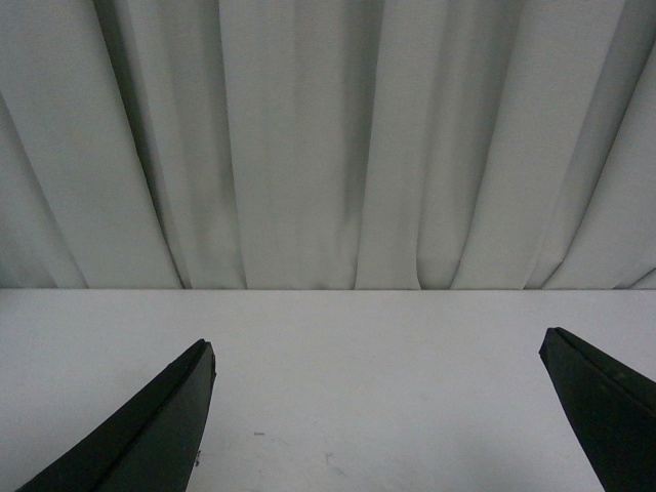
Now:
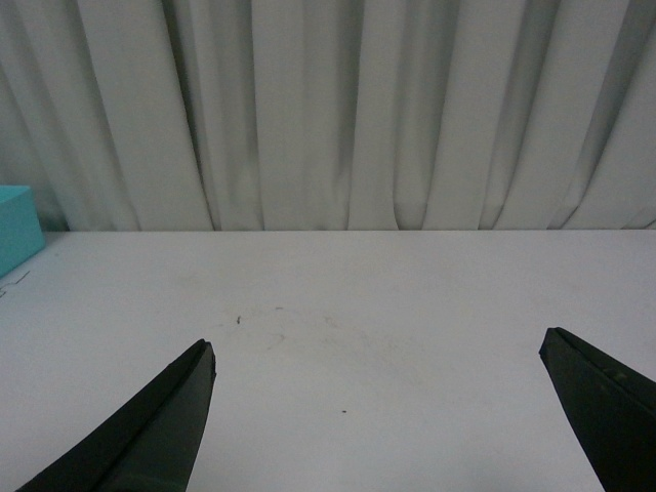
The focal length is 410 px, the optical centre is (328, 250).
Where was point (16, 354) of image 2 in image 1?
[19, 352]
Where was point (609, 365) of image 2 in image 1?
on the gripper
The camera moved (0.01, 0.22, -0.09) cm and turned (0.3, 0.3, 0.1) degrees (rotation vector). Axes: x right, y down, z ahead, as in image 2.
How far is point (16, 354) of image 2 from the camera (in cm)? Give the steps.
Match in image 1: (19, 352)
Lens distortion: small
With the camera's turn undone = (19, 352) rotated by (-0.3, -0.3, -0.1) degrees = (15, 355)
Disparity in x = 15 - 16 = -1 px, too small to triangulate
Depth by eye ≈ 46.1 cm
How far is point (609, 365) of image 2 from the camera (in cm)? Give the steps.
Match in image 1: it moves with the camera, so can't triangulate
Depth by eye ≈ 8.2 cm
